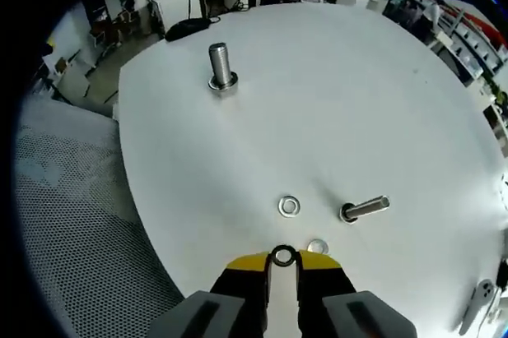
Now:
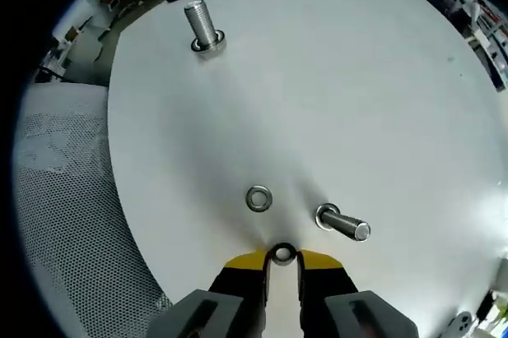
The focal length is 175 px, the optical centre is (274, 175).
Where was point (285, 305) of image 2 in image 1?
hidden
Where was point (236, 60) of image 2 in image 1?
[249, 98]
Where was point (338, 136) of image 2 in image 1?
[340, 151]
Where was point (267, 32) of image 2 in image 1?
[269, 73]
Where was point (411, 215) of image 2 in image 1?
[408, 203]
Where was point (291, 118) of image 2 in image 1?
[302, 141]
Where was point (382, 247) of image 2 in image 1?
[392, 232]
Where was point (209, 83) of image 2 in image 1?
[230, 117]
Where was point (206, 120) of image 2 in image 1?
[233, 148]
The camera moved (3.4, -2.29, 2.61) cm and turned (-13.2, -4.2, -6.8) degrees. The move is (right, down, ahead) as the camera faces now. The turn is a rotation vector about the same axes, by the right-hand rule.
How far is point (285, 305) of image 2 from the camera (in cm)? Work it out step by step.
Same point in image 1: hidden, so can't triangulate
Depth ≈ 11.7 cm
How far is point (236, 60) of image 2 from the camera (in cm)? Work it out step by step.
Same point in image 1: (249, 98)
Lens distortion: too large to triangulate
Depth ≈ 14.0 cm
